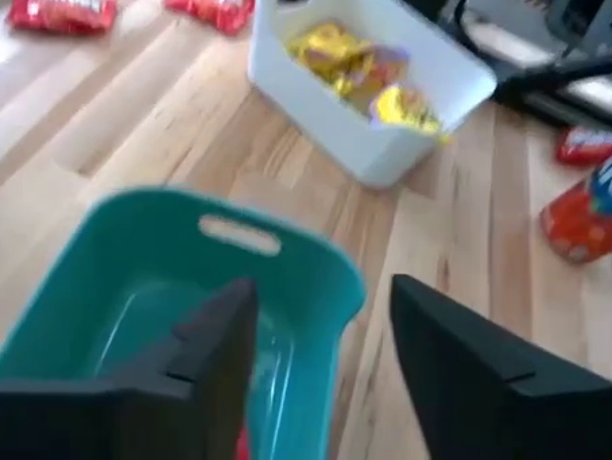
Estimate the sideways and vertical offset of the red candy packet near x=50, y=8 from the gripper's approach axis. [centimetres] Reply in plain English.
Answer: To line the gripper up with the red candy packet near x=50, y=8 in its own frame, it should move 21.8 cm to the left and 10.0 cm up.
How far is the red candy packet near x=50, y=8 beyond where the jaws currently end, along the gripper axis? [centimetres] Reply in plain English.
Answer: The axial distance from the jaws to the red candy packet near x=50, y=8 is 31.9 cm.
